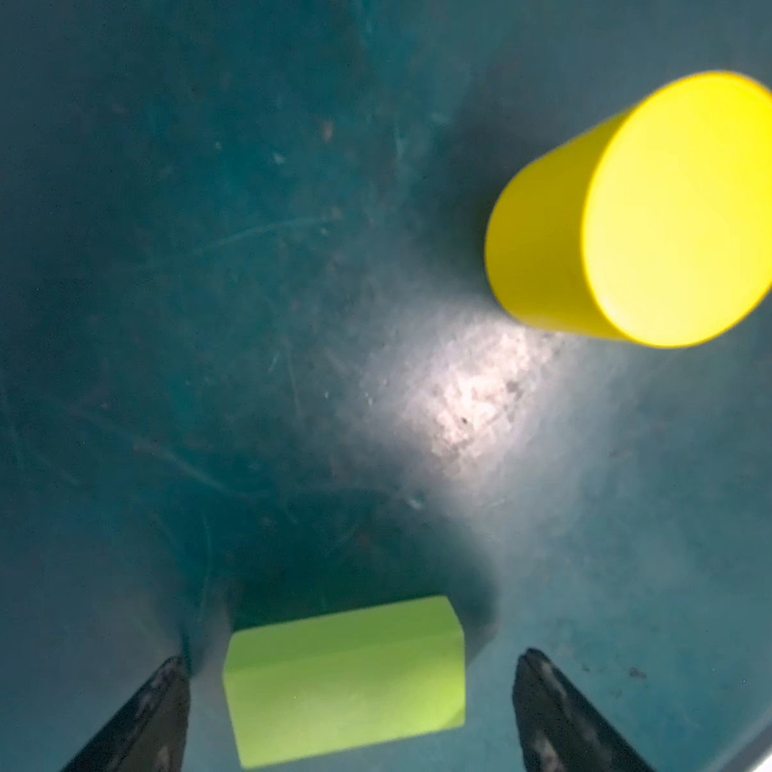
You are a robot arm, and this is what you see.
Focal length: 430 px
distance left right from fingers to the yellow cylinder in millimeters? Right by 37 mm
whats the distance gripper tips -> the lime bar
I need it in millimeters. 5 mm
gripper cam: up or down to line up with the yellow cylinder? Up
